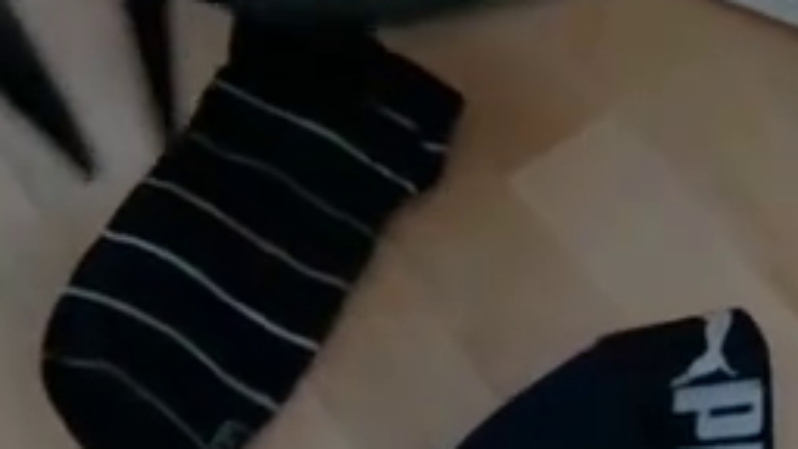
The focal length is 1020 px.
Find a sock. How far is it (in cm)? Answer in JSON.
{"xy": [225, 260], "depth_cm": 30.5}
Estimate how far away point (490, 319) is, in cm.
30.4
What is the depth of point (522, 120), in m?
0.325
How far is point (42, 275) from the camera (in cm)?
31.6
